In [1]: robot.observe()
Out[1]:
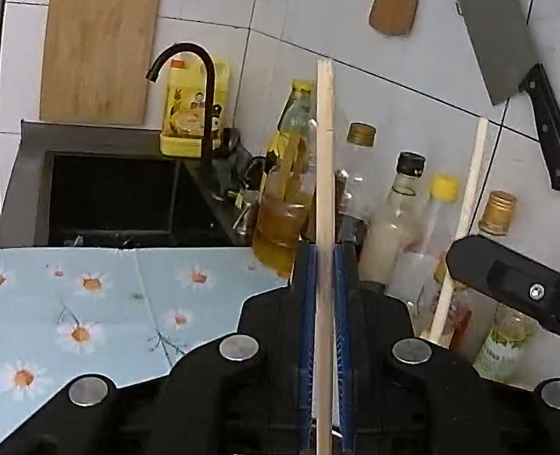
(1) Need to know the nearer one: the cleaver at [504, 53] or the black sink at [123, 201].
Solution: cleaver
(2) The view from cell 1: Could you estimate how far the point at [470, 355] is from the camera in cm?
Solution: 46.1
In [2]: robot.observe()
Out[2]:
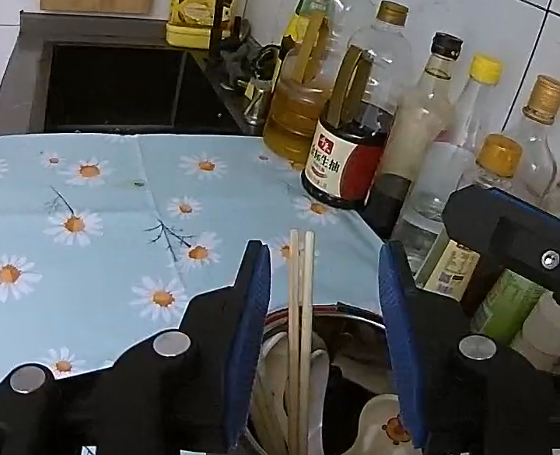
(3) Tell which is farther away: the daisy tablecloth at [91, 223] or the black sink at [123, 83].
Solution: black sink
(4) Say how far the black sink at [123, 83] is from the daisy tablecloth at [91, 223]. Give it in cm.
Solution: 59.5
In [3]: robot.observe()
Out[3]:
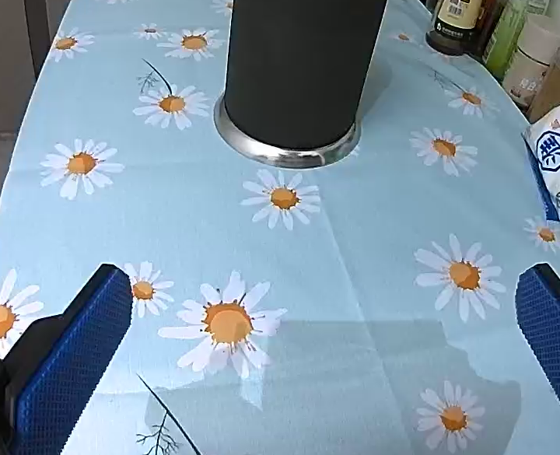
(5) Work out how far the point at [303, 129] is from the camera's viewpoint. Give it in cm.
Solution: 34.0
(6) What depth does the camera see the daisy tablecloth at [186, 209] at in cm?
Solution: 31.6
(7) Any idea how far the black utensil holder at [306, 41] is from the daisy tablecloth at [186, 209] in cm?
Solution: 13.4
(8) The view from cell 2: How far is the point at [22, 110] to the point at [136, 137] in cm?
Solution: 19.5
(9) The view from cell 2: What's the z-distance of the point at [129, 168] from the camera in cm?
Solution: 58.0
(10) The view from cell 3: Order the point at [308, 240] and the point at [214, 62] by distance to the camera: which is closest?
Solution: point at [308, 240]
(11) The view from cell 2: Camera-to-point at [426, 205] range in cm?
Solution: 49.3
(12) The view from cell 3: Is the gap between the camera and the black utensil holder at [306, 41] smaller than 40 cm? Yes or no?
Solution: Yes
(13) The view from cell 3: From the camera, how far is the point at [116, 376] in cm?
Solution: 23.6
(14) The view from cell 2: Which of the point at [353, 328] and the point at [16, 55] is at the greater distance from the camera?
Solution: point at [16, 55]
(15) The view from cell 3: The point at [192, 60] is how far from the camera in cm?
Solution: 43.1
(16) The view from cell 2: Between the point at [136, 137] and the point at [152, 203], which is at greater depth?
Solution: point at [136, 137]
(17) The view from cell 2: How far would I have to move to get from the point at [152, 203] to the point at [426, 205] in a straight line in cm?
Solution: 30.3
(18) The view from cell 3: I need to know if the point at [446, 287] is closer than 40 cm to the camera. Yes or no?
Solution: Yes
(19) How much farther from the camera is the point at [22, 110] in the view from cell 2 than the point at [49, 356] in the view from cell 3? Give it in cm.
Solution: 55.3
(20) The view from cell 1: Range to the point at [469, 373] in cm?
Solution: 7.5
